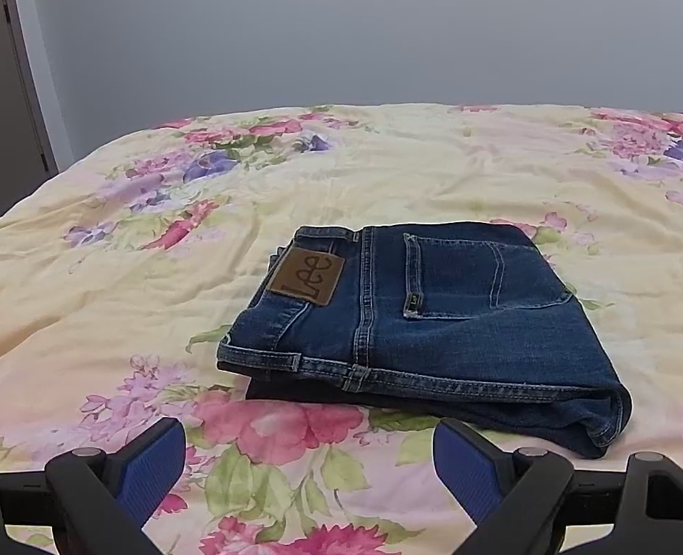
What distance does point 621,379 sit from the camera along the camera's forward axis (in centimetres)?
35.6

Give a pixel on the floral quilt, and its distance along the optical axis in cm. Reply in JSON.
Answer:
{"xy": [661, 251], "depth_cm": 49.8}

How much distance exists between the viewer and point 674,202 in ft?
1.865

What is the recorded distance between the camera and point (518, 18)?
1832 millimetres

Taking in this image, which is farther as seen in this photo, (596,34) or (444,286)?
(596,34)

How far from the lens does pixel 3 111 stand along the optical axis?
2284 mm

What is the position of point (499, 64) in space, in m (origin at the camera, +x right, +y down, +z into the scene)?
(0.637, -0.848, 1.948)

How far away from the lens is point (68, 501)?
2.91 inches

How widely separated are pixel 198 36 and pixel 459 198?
2.080 meters

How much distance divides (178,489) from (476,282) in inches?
11.46

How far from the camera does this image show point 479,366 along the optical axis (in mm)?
334

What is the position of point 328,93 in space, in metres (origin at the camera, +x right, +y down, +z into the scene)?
(-0.050, -0.798, 2.230)

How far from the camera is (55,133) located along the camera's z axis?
267.0cm

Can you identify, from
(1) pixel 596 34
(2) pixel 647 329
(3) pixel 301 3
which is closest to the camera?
(2) pixel 647 329

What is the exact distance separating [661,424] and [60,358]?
1.583ft

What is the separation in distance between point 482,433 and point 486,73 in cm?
195.5

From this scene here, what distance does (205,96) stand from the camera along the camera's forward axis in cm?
240.2

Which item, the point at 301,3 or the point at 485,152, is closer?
the point at 485,152
